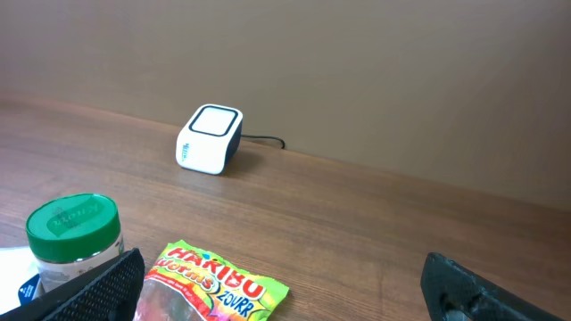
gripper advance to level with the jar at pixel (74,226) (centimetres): 11.9
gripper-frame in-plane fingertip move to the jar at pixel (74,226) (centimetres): 17.2 left; 7.7 down
